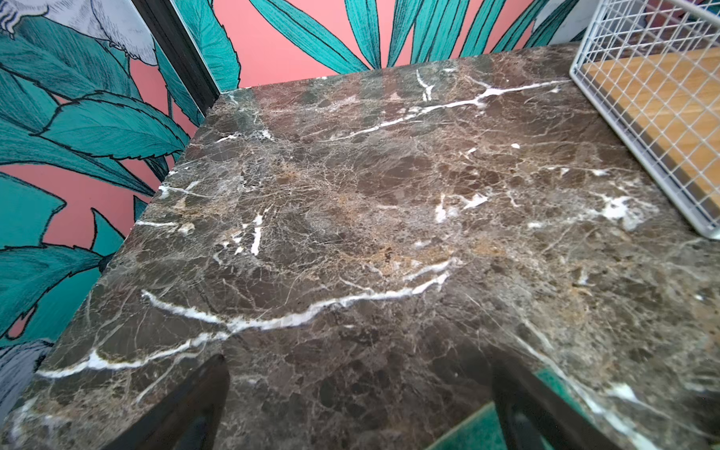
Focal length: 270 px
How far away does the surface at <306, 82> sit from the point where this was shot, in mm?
365 millimeters
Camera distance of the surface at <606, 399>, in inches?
5.2 inches
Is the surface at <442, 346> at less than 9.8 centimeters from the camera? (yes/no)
No
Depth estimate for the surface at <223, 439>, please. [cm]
14.6 centimeters
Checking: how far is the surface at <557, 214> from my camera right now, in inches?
7.5 inches
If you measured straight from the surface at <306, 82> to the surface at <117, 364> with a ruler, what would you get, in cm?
34.1 centimeters
